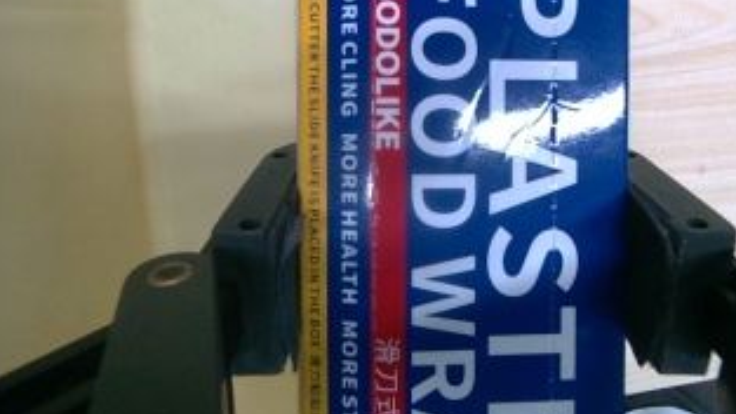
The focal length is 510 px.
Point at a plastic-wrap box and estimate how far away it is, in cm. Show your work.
Position in the image: (464, 10)
Edge pixels: (302, 145), (626, 145)
Apparent span = 626 − 302 = 324 px
True span ≈ 5.2 cm
Distance = focal length × true span ÷ apparent span = 510 × 5.2 ÷ 324 = 8.2 cm
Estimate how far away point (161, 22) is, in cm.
23.0
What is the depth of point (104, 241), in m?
0.206
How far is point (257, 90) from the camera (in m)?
0.245
